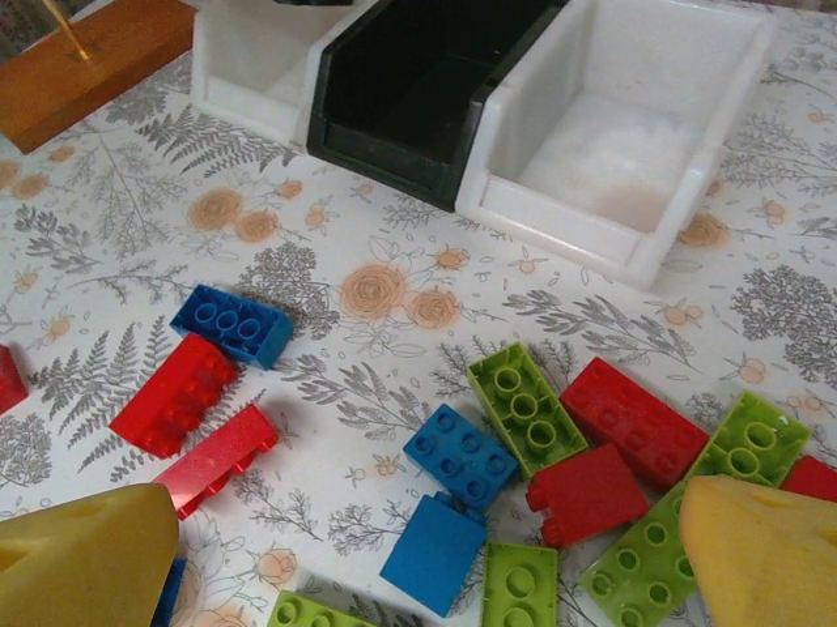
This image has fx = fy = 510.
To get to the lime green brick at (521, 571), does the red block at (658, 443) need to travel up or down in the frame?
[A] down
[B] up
A
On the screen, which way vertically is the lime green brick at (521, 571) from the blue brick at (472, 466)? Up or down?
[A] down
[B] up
A
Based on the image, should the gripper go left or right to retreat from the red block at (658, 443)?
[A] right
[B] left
B
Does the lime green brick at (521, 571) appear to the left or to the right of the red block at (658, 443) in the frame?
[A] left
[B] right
A
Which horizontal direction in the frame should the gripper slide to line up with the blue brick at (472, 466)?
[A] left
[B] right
B
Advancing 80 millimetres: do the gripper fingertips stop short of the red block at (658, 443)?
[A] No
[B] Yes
B
